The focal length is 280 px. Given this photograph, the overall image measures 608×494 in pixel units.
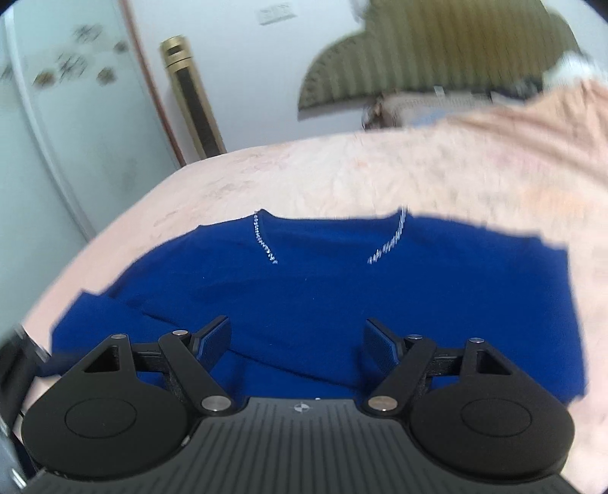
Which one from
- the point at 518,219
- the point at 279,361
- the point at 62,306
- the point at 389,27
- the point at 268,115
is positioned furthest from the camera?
the point at 268,115

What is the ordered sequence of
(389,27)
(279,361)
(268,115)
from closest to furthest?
1. (279,361)
2. (389,27)
3. (268,115)

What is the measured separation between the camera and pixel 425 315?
0.186m

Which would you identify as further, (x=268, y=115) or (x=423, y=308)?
(x=268, y=115)

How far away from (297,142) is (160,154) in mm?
1043

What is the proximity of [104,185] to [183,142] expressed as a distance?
2.052 feet

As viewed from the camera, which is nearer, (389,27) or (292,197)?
(292,197)

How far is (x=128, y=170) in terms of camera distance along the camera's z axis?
1.078 meters

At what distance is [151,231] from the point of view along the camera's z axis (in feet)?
1.477

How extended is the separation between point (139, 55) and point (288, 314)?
5.409ft

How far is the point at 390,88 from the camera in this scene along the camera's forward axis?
1128mm

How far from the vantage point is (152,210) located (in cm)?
53.4

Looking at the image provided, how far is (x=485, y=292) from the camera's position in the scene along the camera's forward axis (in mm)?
183

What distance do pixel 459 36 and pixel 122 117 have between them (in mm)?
1657

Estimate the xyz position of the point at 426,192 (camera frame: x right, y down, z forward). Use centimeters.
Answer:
(15.7, -7.8, 32.5)

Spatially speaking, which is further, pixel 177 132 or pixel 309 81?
pixel 177 132

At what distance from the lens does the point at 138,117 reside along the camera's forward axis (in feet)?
3.729

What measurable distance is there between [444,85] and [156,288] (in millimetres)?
1448

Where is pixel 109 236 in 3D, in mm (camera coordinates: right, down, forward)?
(-409, -40, 505)

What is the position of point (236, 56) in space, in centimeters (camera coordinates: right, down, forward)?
(-32.0, -97.7, 112.2)

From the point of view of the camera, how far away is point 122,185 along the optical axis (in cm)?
103.7

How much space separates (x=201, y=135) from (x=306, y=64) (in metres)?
0.601

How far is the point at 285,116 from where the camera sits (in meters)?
1.306
